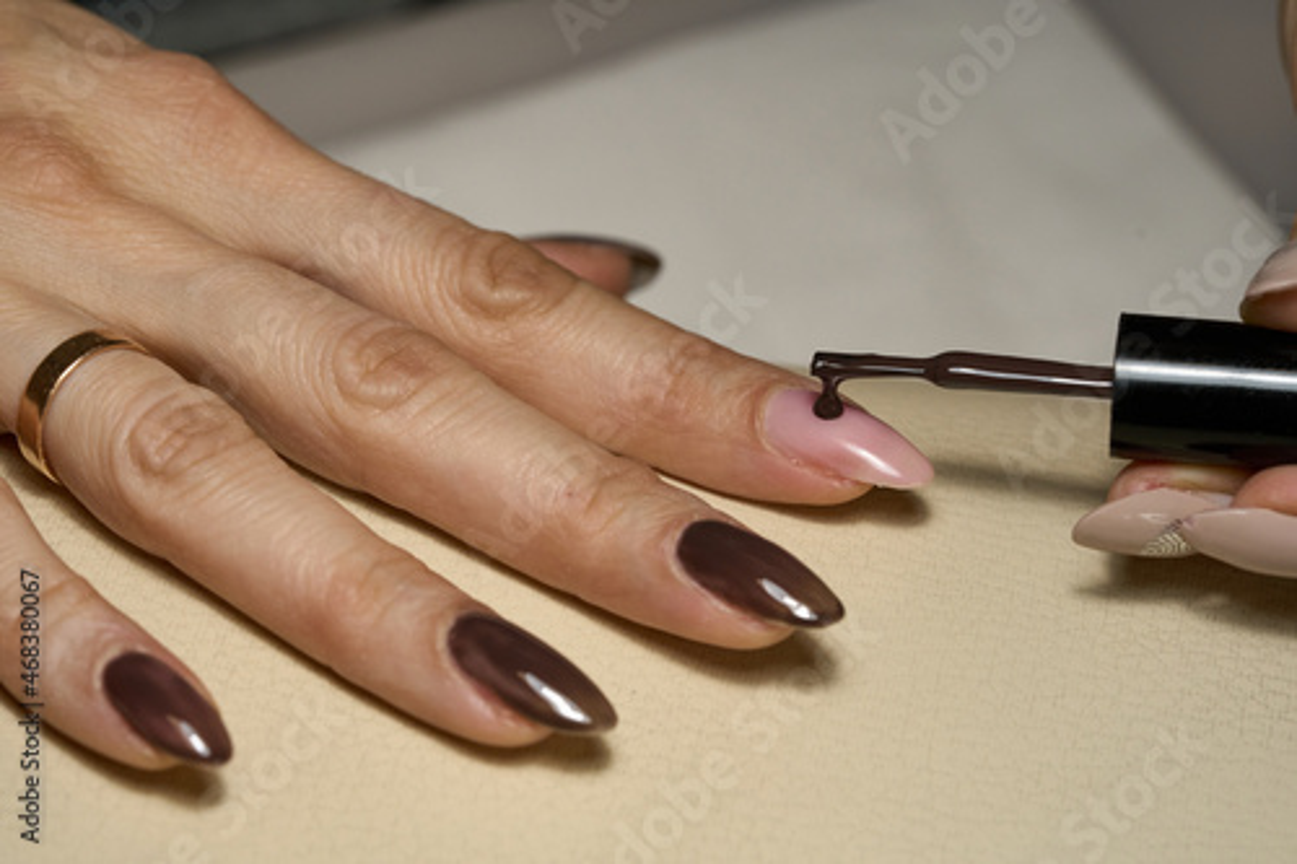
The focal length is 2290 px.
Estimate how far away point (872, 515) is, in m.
0.242
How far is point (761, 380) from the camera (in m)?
0.247
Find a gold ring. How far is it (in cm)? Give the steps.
Location: (53, 385)
Edges: (19, 447), (94, 330)
Span in pixels = sqrt((94 - 19)**2 + (447 - 330)**2) = 139 px
Actual span ~ 1.5 cm
Depth = focal length * actual span / span in pixels = 2290 * 1.5 / 139 = 24.7 cm
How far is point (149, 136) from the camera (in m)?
0.278
